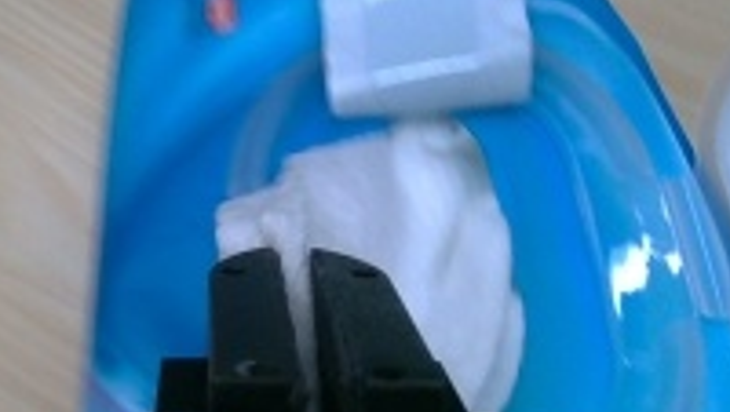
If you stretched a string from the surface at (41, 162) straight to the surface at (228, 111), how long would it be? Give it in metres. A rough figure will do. 0.09
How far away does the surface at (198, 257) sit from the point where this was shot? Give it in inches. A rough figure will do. 5
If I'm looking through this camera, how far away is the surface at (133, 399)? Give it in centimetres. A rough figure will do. 10
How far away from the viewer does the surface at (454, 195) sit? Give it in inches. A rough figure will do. 5
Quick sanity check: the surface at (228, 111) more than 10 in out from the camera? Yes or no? no
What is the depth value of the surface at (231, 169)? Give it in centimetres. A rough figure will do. 14
